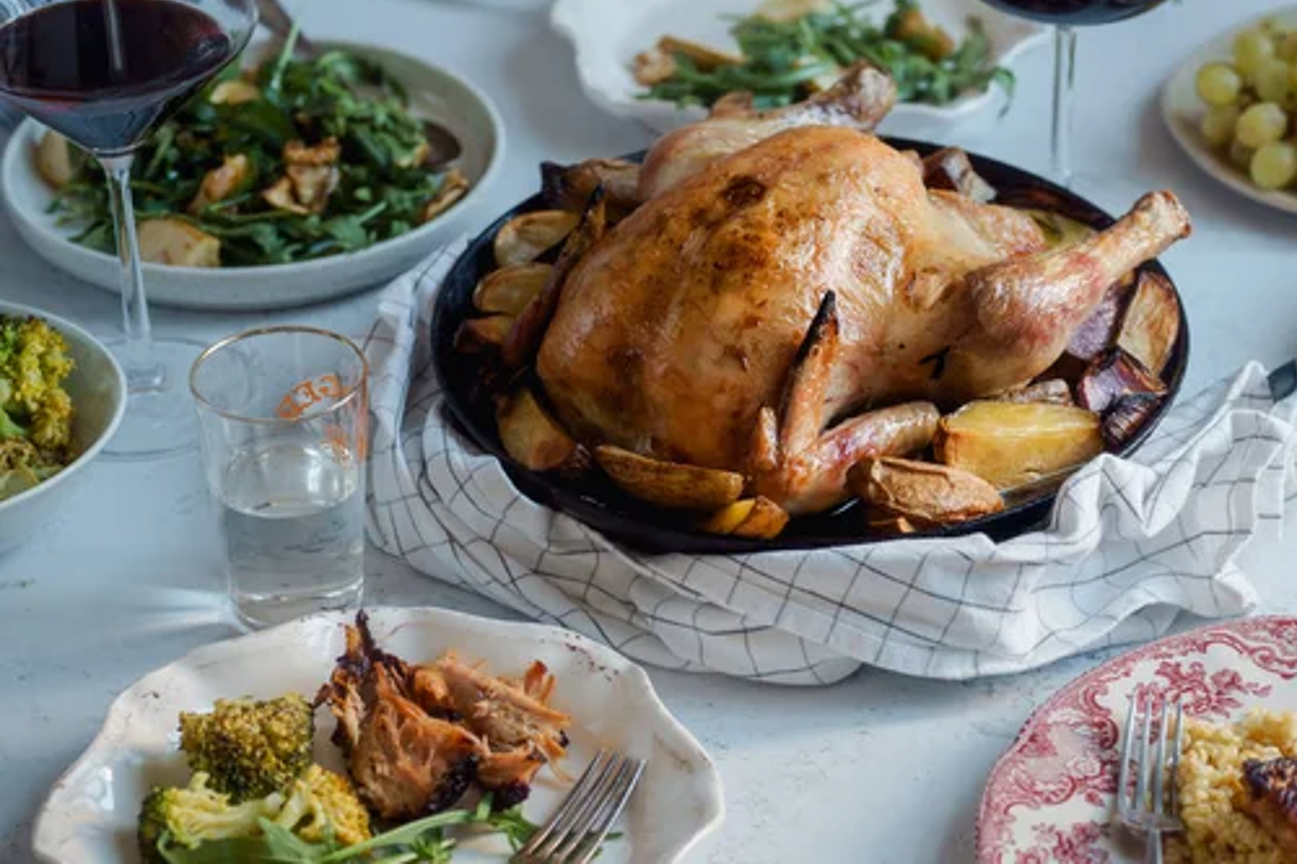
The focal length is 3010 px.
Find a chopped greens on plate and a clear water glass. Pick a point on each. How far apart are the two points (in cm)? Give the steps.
Chopped greens on plate: pixel (268, 169), depth ≈ 136.2 cm
Clear water glass: pixel (286, 468), depth ≈ 110.7 cm
Gap across the image ≈ 13.4 cm
Depth gap = 136.2 − 110.7 = 25.5 cm
Total distance = √(gap across the image² + depth gap²) = √(13.4² + 25.5²) = 28.8 cm
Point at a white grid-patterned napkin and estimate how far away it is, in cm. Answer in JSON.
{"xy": [867, 587], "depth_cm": 110.4}
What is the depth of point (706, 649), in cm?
112.5
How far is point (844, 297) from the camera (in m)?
1.14
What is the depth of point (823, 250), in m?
1.14
